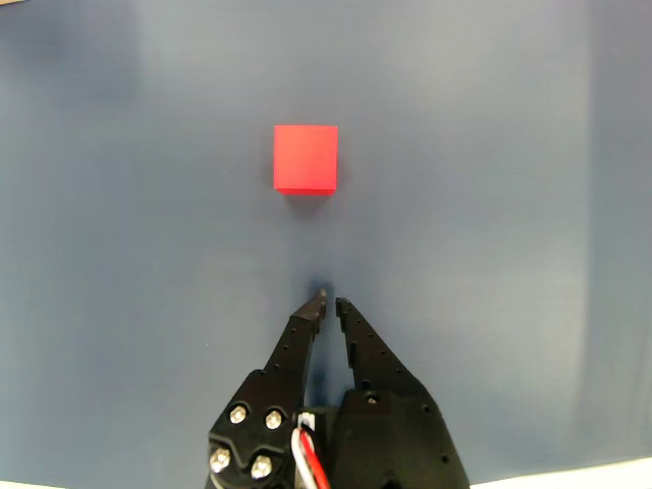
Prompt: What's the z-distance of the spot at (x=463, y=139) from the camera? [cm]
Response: 14.1 cm.

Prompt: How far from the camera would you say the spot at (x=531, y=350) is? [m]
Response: 0.144 m.

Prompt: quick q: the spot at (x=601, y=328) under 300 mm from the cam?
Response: Yes.

